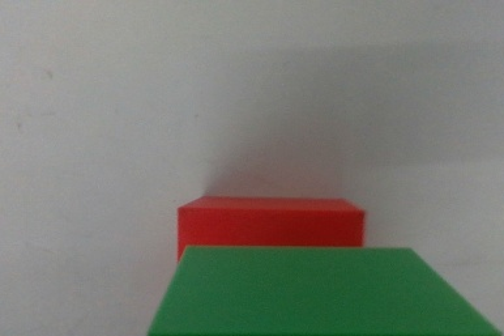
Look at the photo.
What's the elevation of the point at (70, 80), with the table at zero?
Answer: About 0.0 cm
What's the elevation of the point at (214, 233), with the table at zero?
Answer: About 3.8 cm
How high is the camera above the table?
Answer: About 21.0 cm
